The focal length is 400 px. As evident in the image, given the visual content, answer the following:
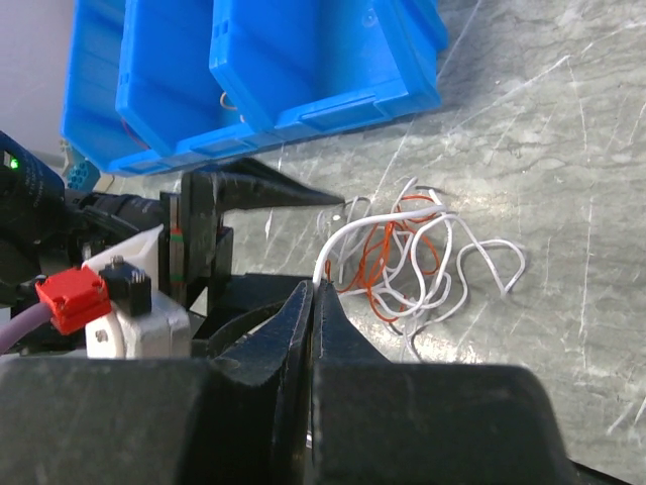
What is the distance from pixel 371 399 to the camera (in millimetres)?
32

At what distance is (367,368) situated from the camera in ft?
0.109

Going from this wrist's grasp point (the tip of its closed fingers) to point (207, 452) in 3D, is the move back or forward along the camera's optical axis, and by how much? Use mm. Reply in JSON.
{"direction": "back", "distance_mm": 114}

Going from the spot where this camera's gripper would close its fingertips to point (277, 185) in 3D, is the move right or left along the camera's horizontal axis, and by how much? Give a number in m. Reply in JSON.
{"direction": "left", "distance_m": 0.028}

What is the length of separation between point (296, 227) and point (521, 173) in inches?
8.26

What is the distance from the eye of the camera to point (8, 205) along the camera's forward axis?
178 mm

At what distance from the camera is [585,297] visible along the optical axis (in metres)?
0.252

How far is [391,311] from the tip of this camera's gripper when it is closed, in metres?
0.192

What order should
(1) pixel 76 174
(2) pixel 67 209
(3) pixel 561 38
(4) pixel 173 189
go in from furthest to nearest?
1. (1) pixel 76 174
2. (4) pixel 173 189
3. (3) pixel 561 38
4. (2) pixel 67 209

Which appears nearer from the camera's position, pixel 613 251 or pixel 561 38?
pixel 613 251

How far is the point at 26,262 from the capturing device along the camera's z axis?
212 mm

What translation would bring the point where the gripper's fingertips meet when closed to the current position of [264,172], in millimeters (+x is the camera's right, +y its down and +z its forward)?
(-41, -66, 128)

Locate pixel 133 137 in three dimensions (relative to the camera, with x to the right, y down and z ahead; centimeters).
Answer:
(-27.8, -14.4, 55.3)

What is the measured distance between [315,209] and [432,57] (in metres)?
0.167

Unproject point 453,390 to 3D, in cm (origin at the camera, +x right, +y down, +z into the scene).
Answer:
(1.0, 1.2, 3.2)

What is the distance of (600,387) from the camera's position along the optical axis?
24.4 centimetres

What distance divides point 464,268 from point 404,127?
0.130 meters

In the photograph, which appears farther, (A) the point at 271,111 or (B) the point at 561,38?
(A) the point at 271,111

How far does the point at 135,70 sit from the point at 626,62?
1.392 feet

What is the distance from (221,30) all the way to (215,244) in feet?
0.625

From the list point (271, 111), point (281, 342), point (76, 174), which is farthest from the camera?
point (76, 174)

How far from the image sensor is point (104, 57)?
1.722ft

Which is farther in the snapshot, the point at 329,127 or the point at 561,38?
the point at 329,127

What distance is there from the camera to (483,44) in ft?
1.006

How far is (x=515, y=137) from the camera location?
28.7cm

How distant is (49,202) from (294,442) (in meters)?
0.200

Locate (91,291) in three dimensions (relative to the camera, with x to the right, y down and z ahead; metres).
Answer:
(-0.091, 0.019, 0.150)
